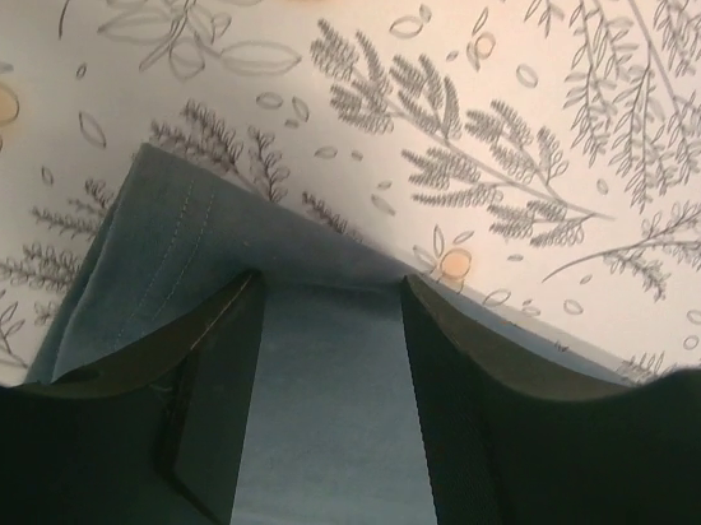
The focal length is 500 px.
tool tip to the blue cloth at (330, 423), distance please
5.3 centimeters
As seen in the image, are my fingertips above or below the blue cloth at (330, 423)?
above
